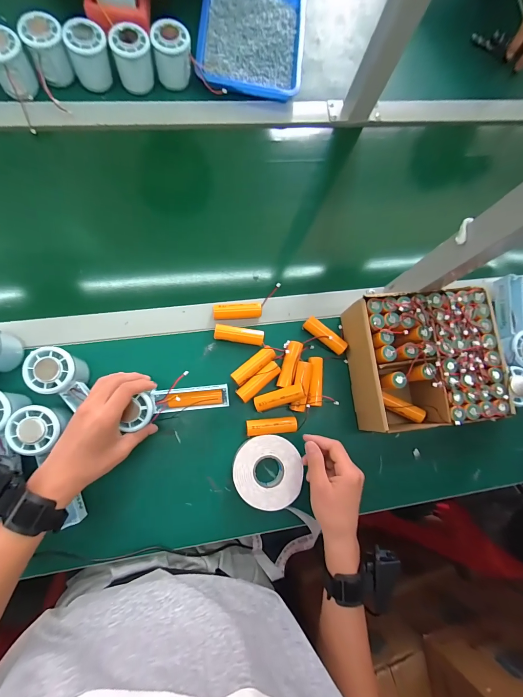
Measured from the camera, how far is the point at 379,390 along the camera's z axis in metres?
0.390

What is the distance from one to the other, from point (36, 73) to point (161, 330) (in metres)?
0.433

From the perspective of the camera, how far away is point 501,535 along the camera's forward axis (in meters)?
0.616

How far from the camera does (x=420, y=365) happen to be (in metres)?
0.411

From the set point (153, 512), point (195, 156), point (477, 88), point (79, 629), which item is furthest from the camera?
point (195, 156)

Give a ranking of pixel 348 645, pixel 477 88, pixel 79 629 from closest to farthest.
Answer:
pixel 79 629 < pixel 348 645 < pixel 477 88

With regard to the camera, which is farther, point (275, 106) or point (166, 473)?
point (275, 106)

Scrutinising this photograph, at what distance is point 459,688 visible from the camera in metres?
0.523

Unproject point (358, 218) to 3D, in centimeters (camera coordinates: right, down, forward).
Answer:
(42.6, -56.9, 142.9)

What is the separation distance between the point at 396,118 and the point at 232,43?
310mm

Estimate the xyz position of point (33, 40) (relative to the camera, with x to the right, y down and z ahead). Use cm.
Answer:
(-32.4, -43.1, 44.4)

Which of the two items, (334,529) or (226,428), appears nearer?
(334,529)

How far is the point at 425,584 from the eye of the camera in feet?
2.512

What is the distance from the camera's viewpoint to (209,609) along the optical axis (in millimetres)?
271

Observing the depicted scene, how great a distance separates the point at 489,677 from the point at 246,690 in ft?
2.003

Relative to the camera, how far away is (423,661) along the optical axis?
2.036ft

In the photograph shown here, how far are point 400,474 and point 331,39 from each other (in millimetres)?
776

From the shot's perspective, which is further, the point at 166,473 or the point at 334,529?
the point at 166,473

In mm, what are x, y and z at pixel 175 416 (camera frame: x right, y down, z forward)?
(-125, 100, 415)

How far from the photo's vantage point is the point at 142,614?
0.282 metres

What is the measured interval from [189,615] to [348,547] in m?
0.188

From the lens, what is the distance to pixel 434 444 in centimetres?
48.5

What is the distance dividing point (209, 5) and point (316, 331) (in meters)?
0.585
